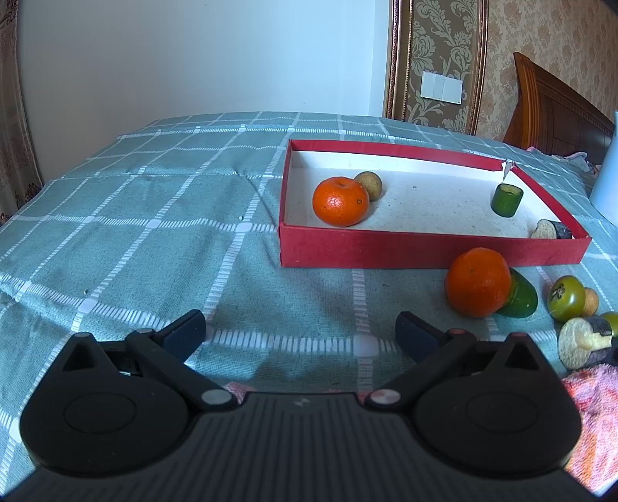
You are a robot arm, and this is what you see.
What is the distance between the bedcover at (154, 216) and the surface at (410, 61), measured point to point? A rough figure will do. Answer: Approx. 83 cm
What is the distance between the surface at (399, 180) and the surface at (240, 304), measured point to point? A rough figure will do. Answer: Approx. 23 cm
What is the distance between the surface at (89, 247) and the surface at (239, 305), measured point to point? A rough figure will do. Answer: Approx. 16 cm
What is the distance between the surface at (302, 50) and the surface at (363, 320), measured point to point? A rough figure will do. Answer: Approx. 83 cm
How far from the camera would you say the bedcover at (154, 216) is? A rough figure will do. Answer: Approx. 24 cm
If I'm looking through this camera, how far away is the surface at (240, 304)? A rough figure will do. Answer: Approx. 17 cm
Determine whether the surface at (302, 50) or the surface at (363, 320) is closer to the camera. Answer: The surface at (363, 320)
